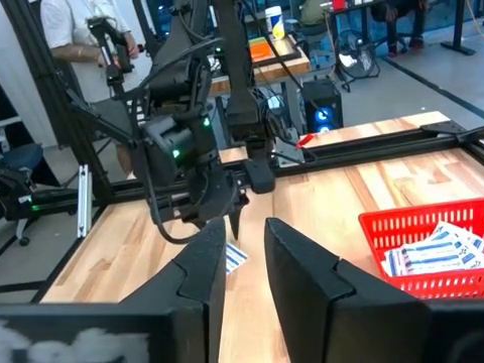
The striped white-and-blue packet at column 450, row 251 relative to the end effector axis, up/down, as seen from the wrist camera in centimetres? No need to be exact. Down: 15 centimeters
how far r the fingers from the red basket at column 394, row 227
(Unit: centimetres) No need to be exact. About 38 centimeters
Does the striped white-and-blue packet at column 450, row 251 appear on the right-hand side relative to the gripper? Yes
